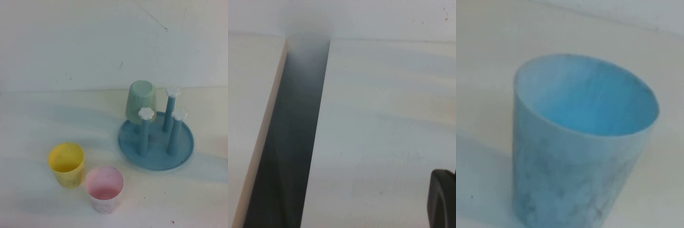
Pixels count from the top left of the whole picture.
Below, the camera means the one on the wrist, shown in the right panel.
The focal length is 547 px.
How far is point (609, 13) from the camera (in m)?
0.569
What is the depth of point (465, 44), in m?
0.467
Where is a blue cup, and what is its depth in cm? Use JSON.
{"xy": [579, 143], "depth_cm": 25.9}
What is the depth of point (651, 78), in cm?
49.5
